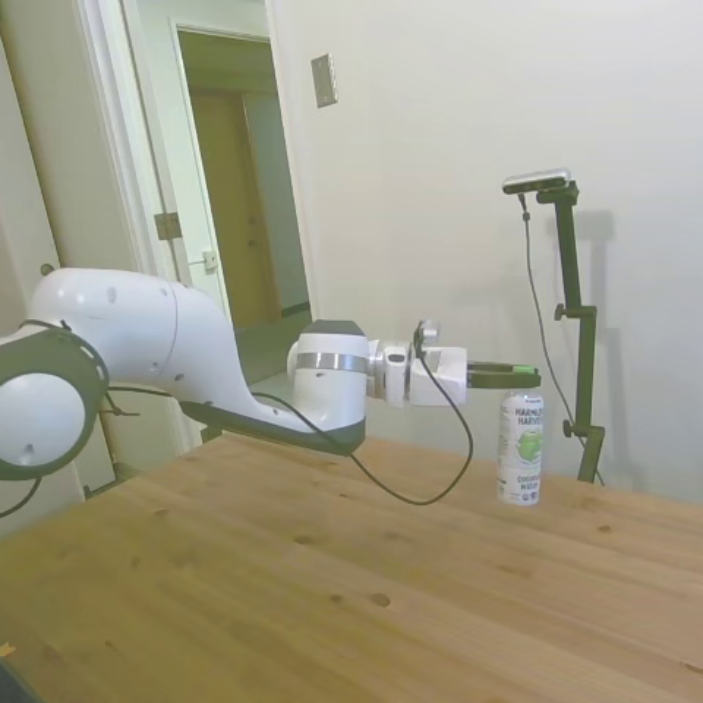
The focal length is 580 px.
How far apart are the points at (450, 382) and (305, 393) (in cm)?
18.2
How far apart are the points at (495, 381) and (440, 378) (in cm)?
10.2
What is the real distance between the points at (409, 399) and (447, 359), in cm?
11.0
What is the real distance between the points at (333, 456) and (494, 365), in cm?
27.1
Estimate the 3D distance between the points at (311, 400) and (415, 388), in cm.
13.5
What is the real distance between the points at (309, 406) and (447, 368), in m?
0.20
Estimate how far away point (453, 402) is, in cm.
72.7
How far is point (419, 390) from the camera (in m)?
0.74
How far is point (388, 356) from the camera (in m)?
0.79
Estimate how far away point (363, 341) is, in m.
0.74
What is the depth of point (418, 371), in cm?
73.8
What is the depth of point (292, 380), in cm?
83.6
